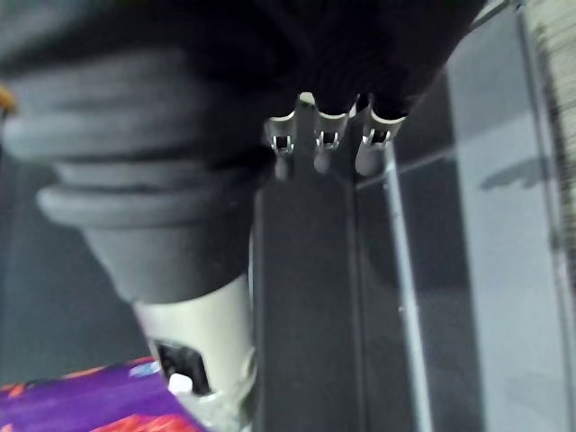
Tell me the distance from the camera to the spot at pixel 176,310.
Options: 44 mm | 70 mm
70 mm
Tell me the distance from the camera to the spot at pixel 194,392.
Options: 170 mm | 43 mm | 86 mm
86 mm
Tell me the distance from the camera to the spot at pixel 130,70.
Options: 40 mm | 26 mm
40 mm
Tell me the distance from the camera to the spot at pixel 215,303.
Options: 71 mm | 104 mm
71 mm
